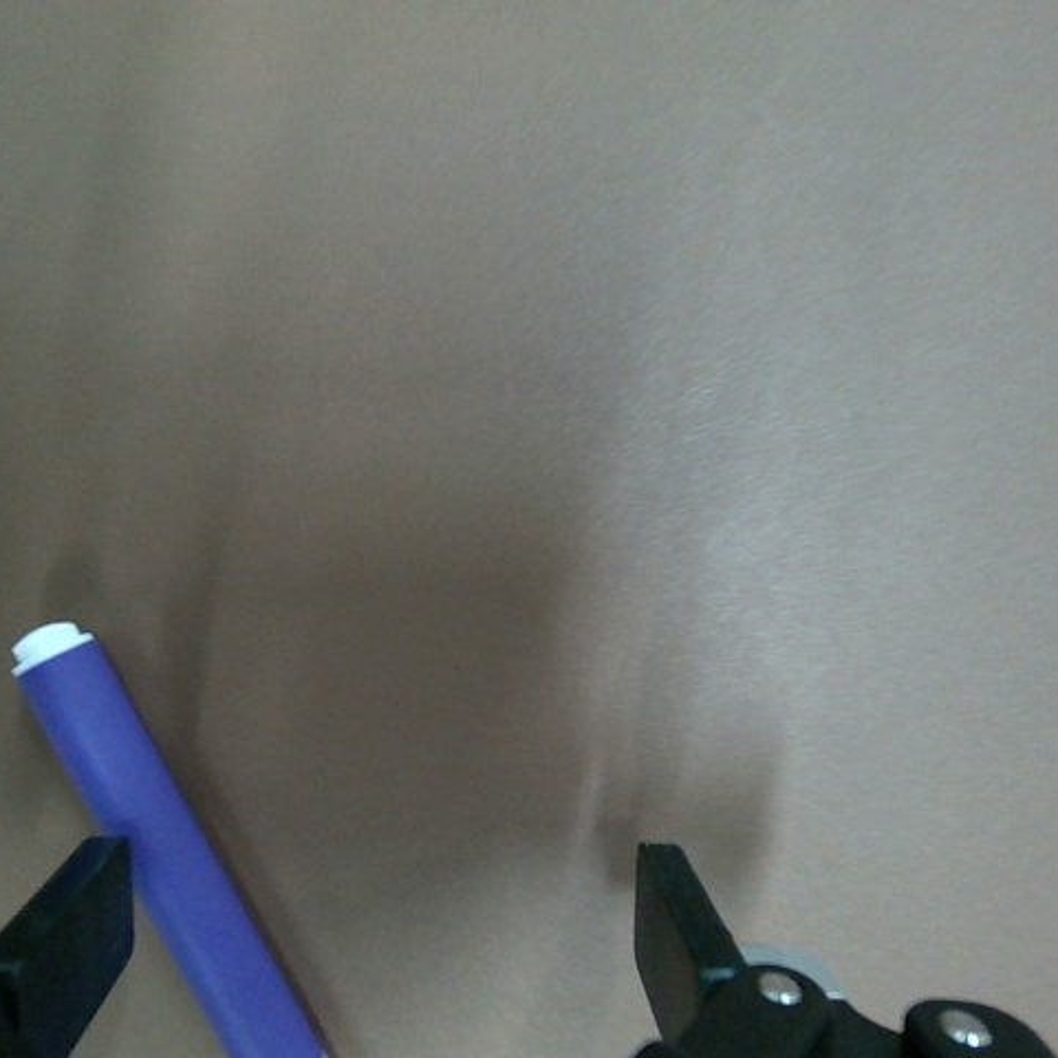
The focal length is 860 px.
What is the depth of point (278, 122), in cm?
15.4
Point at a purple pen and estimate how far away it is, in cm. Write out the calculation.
Location: (98, 737)
Edge pixels: (133, 868), (198, 831)
Apparent span = sqrt((198 - 133)^2 + (868 - 831)^2) = 75 px
Real span: about 1.3 cm
Distance from the camera = focal length * real span / apparent span = 860 * 1.3 / 75 = 14.9 cm
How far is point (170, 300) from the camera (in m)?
0.157
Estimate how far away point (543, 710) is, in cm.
15.5
